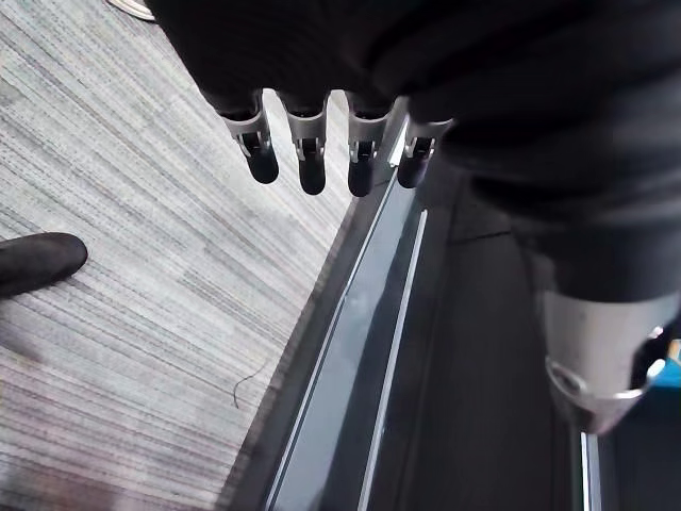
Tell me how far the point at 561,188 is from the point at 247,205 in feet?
2.149

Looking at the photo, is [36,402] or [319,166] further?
[36,402]

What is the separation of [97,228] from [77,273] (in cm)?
7.0

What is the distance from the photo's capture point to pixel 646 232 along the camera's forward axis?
0.206 feet

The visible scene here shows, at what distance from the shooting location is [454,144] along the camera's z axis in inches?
2.82

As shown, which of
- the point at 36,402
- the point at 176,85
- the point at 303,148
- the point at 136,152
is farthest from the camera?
the point at 176,85

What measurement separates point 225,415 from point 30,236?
379mm

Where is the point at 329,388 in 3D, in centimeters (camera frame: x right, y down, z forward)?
(-3.6, 21.7, 56.9)

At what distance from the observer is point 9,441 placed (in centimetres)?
37.1

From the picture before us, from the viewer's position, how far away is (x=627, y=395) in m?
0.094

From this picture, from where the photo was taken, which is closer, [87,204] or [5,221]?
[5,221]

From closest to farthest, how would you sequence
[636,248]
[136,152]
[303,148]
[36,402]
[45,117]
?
[636,248] < [303,148] < [36,402] < [45,117] < [136,152]

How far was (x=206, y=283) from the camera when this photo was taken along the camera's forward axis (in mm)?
576

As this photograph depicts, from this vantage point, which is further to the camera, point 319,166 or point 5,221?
point 5,221

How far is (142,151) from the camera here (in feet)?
1.744

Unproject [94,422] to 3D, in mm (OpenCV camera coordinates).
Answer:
(-344, 211, 433)

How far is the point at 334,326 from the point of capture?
24.10 inches

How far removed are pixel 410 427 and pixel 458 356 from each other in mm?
190

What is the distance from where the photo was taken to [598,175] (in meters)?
0.058

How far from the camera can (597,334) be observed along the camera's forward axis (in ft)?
0.271

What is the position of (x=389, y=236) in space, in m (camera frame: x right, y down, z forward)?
(0.096, -0.067, 0.769)

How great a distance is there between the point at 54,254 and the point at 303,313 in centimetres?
42.7

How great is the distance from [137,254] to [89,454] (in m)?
0.278
